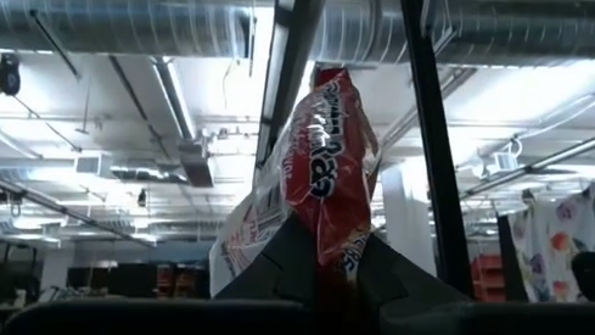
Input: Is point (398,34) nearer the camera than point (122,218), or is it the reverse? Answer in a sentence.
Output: Pretty sure it's point (398,34).
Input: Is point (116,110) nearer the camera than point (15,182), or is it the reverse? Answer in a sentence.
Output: Pretty sure it's point (116,110).
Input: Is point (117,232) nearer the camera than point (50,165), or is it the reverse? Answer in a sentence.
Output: Pretty sure it's point (50,165).
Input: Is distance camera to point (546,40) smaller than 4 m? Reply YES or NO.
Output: YES
